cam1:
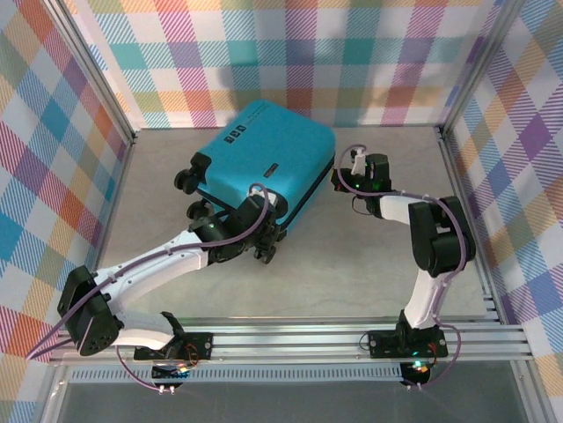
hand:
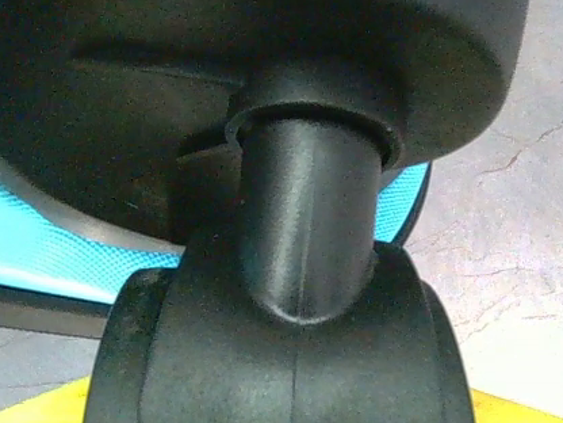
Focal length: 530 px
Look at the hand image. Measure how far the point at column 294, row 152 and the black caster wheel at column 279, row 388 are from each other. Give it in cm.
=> approx. 2.6cm
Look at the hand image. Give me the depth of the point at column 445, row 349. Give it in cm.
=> approx. 6.8cm
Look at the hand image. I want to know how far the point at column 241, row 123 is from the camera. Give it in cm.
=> approx. 6.4cm
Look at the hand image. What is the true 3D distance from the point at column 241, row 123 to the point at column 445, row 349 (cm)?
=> approx. 3.8cm
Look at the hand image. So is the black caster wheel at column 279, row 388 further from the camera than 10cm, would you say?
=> no
